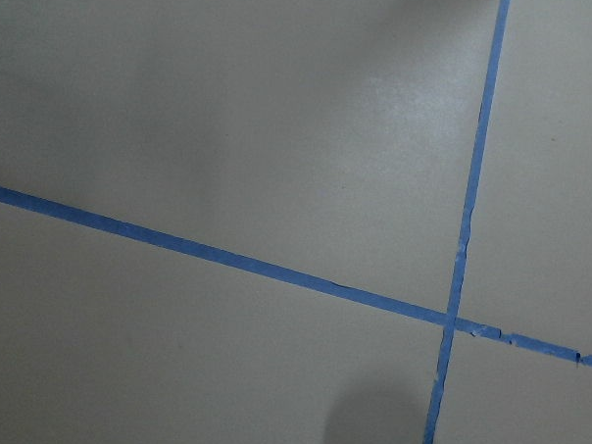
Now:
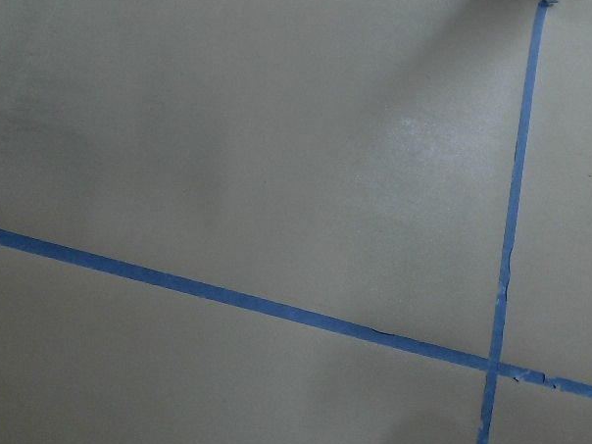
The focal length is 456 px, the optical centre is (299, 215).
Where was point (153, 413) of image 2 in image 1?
[110, 358]
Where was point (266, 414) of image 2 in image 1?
[224, 361]
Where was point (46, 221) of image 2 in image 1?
[3, 167]
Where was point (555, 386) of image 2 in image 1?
[511, 342]
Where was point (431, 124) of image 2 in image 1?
[397, 84]
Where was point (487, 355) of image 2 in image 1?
[445, 310]
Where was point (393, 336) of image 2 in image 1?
[352, 290]
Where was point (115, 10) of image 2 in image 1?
out of view
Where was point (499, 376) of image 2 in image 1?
[456, 331]
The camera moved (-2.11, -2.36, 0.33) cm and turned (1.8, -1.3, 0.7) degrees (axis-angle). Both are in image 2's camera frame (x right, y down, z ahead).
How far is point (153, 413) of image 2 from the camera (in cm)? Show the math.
Match in image 1: (110, 358)
Lens distortion: small
Without the rotation = (110, 358) rotated by (-1.8, 1.3, -0.7) degrees = (122, 375)
Parallax in y = 375 - 413 = -38 px
Pixels from centre = 375 - 215 = 160 px
Depth = (focal length * move down - pixels from centre * move ahead) / parallax = (456 * (-2.36) - 160 * 0.33) / (-38) = (-1076.16 - 52.8) / (-38) = -1128.96 / (-38) = 29.7 cm
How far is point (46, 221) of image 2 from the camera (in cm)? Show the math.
Match in image 1: (3, 167)
Lens distortion: small
Without the rotation = (3, 167) rotated by (-1.8, 1.3, -0.7) degrees = (18, 186)
Parallax in y = 186 - 221 = -35 px
Pixels from centre = 186 - 215 = -29 px
Depth = (focal length * move down - pixels from centre * move ahead) / parallax = (456 * (-2.36) - (-29) * 0.33) / (-35) = (-1076.16 - (-9.57)) / (-35) = -1066.59 / (-35) = 30.5 cm
